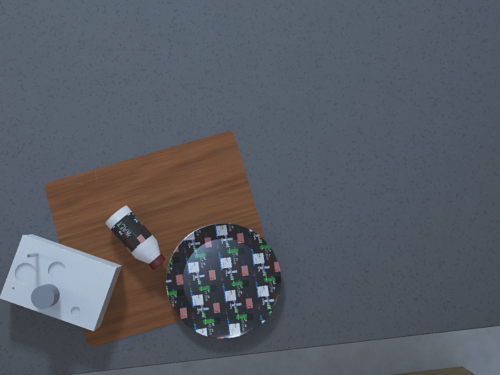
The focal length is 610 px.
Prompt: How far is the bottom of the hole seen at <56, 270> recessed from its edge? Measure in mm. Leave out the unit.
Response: 4

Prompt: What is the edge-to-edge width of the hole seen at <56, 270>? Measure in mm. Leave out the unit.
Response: 32

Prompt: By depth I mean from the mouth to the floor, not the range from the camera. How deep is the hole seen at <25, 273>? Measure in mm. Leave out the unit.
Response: 3

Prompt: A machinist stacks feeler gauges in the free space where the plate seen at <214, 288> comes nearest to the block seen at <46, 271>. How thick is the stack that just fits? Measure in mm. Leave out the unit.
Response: 85

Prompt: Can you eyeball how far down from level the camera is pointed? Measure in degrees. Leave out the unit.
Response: 87

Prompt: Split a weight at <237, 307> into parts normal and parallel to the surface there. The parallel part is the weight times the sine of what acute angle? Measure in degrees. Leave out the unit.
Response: 0

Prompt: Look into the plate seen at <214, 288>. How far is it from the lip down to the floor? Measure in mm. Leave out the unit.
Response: 13

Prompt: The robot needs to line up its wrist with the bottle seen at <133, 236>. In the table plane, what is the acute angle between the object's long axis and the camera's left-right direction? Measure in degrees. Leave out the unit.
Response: 49

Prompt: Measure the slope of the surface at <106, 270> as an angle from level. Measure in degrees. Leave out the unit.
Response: 0

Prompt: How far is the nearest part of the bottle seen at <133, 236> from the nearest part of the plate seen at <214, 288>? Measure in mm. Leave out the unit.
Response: 7

